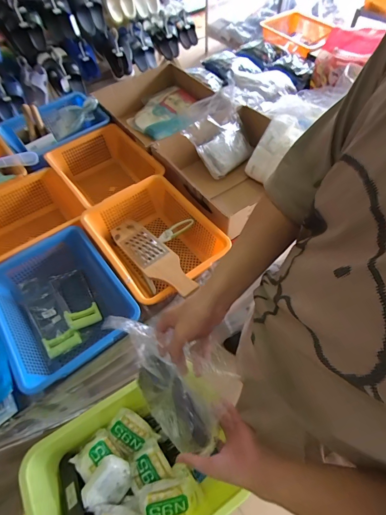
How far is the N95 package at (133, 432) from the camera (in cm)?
85.3
